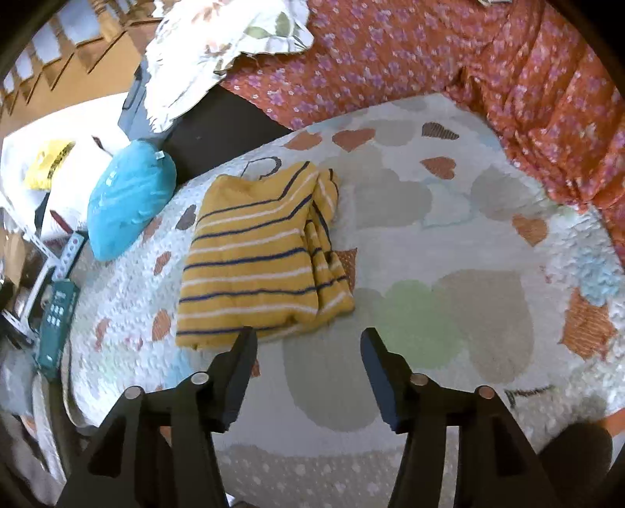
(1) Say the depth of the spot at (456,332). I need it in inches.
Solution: About 7.6 inches.
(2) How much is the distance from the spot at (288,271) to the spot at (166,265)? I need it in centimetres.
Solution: Somewhere around 33.9 centimetres.
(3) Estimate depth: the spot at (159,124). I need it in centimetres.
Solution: The spot at (159,124) sits about 42.6 centimetres away.
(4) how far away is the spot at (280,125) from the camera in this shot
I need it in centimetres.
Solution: Estimated at 54.5 centimetres.
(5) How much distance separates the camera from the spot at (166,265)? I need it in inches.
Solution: That's 17.4 inches.
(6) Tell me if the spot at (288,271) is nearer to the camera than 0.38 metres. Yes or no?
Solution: yes
